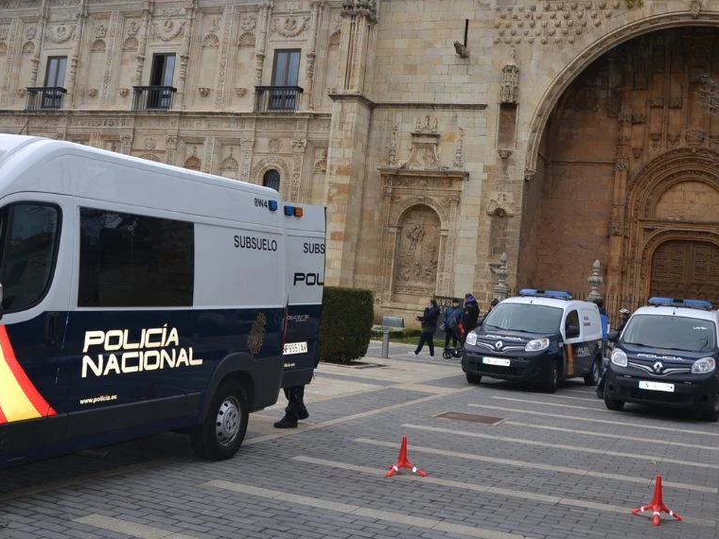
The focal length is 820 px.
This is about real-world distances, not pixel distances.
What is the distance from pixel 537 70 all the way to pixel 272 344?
2061cm

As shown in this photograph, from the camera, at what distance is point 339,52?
3034 cm

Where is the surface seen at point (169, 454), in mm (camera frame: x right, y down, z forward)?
(-1873, 1825, 8096)

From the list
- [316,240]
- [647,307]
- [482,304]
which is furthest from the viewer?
[482,304]

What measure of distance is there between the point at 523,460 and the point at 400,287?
19.4 metres

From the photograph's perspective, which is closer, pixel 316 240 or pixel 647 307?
pixel 316 240

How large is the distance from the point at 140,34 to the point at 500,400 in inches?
1005

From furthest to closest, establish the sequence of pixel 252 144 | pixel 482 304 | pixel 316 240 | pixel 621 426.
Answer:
pixel 252 144
pixel 482 304
pixel 621 426
pixel 316 240

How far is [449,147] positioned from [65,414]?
74.6ft

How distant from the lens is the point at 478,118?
89.4 ft

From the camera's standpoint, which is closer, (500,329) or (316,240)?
(316,240)

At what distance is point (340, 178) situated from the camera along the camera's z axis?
90.7 feet

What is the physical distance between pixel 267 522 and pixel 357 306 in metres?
11.6

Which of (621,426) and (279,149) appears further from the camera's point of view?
(279,149)

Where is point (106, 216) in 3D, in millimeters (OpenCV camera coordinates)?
(-1989, -420, 6401)

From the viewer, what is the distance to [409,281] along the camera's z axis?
1111 inches

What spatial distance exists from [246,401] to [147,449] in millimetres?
1099

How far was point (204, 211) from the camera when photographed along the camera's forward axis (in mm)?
7508

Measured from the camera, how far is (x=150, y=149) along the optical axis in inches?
1295

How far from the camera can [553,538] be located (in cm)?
601

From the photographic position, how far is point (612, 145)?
28995 mm

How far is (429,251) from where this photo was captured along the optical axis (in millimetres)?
28135

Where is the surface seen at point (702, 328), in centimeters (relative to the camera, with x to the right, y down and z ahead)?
(578, 100, 1385)
